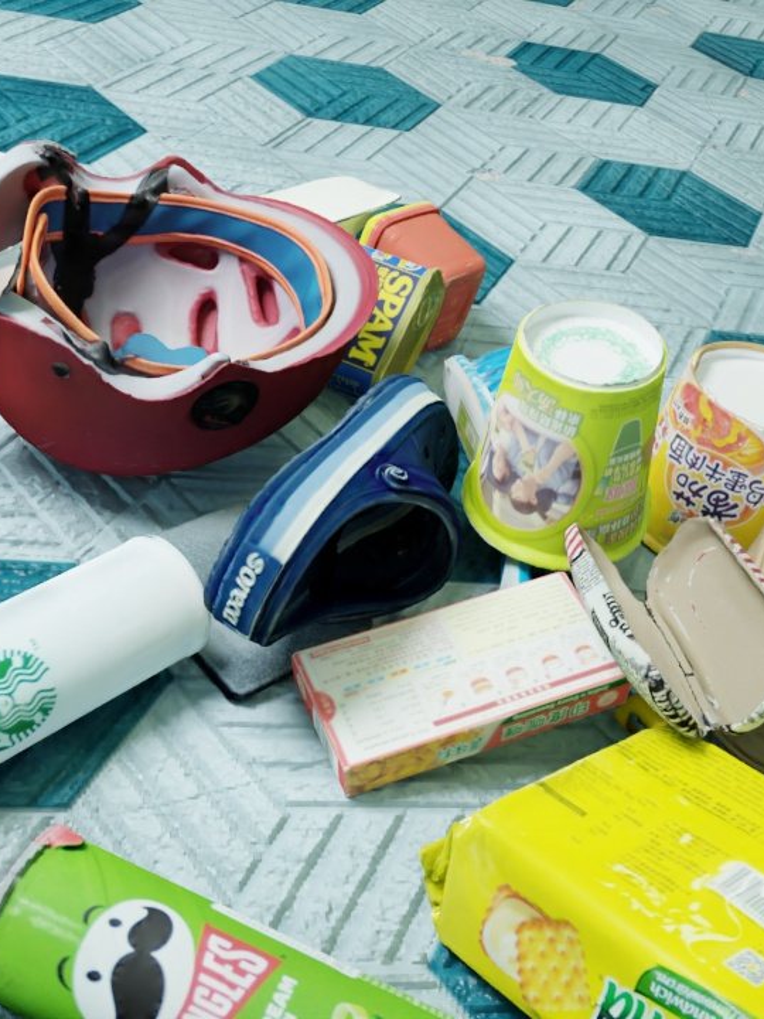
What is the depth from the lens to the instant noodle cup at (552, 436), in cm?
72.4
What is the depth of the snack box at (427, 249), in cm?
95.1
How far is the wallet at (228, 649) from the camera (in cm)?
70.5
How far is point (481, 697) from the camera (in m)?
0.646
